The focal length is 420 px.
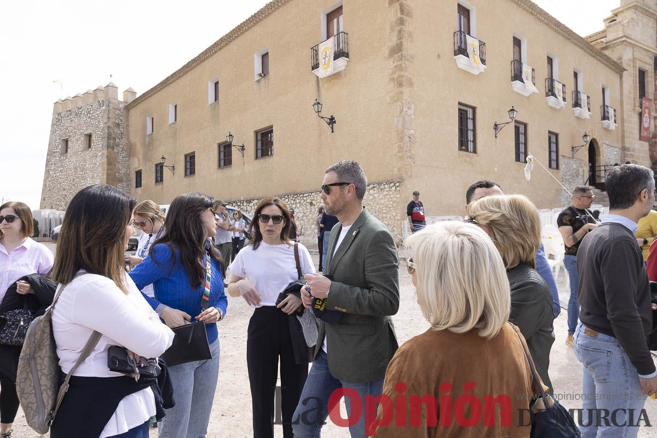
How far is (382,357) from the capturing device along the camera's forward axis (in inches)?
83.4

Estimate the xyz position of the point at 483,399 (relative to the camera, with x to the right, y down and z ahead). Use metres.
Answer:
(0.46, 0.54, 1.24)

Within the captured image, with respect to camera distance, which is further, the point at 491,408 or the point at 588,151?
the point at 588,151

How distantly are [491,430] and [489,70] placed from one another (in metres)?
15.2

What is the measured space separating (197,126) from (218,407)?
1855 cm

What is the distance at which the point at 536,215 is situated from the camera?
201cm

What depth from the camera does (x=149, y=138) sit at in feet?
80.8

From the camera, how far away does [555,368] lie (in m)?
4.21

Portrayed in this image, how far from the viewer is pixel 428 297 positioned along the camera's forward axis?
127 centimetres

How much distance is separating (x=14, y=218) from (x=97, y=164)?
26946 millimetres

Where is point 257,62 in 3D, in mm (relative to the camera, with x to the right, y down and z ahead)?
(-2900, -6394, 17047)

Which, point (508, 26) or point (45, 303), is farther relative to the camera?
point (508, 26)

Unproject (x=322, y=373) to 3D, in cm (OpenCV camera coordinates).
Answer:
(-3, 85, 229)

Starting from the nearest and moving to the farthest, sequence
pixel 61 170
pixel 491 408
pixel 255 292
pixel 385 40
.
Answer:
1. pixel 491 408
2. pixel 255 292
3. pixel 385 40
4. pixel 61 170

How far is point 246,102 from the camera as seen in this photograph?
17406mm

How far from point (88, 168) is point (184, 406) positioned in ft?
98.9

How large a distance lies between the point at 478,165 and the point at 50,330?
1391 centimetres

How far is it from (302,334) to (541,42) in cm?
1843

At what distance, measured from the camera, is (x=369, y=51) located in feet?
41.8

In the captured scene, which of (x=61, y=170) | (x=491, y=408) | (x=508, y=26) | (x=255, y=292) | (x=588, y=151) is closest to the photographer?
(x=491, y=408)

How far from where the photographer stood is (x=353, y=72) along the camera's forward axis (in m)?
13.1

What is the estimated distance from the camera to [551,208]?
16.7 m

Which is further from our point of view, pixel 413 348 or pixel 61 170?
pixel 61 170
